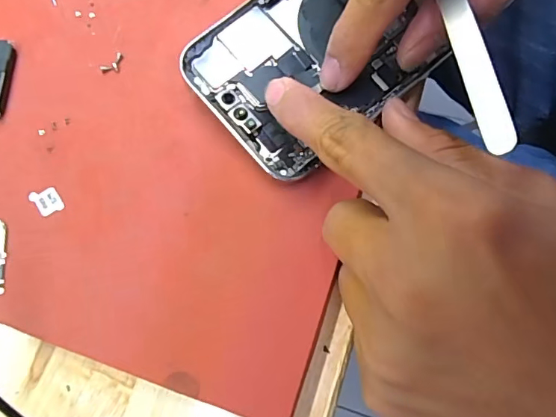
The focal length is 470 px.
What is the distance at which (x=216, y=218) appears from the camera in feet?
0.622

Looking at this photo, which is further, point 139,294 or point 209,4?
point 209,4

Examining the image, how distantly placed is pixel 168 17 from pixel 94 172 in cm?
7.8

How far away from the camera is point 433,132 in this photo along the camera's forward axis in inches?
6.82

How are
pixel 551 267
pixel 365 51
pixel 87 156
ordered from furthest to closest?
pixel 87 156, pixel 365 51, pixel 551 267

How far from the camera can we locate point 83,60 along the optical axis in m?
0.203

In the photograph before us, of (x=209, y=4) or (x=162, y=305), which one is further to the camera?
(x=209, y=4)

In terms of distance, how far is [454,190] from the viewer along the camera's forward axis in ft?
0.406

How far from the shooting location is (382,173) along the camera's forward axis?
13.7 cm

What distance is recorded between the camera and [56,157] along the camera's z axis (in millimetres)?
192

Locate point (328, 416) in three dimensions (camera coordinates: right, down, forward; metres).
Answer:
(0.018, 0.077, 0.178)

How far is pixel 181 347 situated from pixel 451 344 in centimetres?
9.7

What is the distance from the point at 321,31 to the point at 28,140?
13.2cm

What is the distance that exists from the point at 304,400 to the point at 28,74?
17.8 cm

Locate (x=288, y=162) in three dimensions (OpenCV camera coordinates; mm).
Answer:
(4, -19, 190)

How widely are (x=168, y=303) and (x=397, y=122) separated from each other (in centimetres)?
11.0

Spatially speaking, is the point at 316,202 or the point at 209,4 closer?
the point at 316,202

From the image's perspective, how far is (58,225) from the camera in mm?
184

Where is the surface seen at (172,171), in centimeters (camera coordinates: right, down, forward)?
(-4.4, -1.5, 19.2)

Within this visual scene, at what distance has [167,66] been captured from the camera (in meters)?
0.202

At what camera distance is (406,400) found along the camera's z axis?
0.448 feet

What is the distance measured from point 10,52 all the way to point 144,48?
58 millimetres

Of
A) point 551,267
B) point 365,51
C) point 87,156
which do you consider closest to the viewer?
point 551,267
